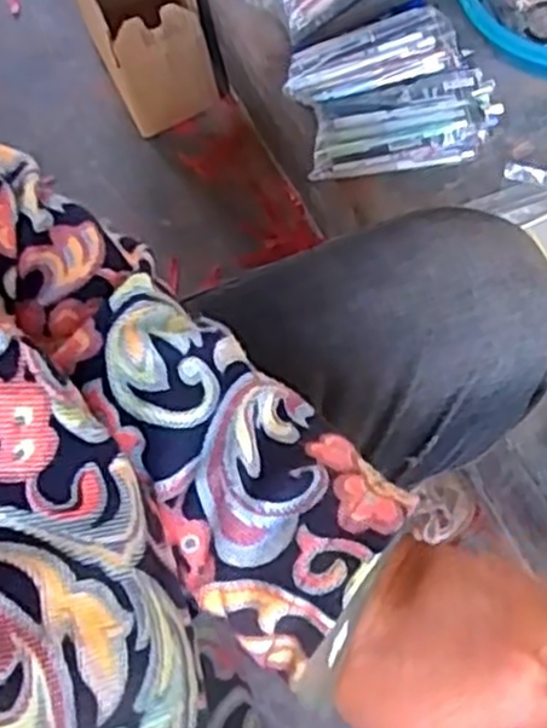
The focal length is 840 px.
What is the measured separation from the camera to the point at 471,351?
45.9 centimetres

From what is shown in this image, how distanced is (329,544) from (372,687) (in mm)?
46

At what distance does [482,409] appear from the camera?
484 millimetres

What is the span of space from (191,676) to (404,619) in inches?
2.72

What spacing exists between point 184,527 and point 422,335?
0.658ft

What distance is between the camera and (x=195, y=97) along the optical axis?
1.02m

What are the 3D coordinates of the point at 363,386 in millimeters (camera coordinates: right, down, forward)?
(51, 11, 463)

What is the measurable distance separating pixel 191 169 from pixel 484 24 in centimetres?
41.2

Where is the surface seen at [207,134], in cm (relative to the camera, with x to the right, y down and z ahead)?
(-7.9, -28.9, 103.8)

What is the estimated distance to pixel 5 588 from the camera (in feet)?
0.74

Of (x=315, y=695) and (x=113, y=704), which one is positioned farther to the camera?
(x=315, y=695)

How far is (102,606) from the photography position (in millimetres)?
244

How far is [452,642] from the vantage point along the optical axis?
27.9cm

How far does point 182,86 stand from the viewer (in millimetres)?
987

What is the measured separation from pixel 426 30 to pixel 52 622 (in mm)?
678

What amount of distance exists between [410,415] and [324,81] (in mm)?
411

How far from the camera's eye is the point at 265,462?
1.015 ft

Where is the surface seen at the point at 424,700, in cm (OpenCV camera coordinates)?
(4.9, 10.4, 27.6)

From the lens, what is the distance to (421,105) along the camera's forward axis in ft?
2.41
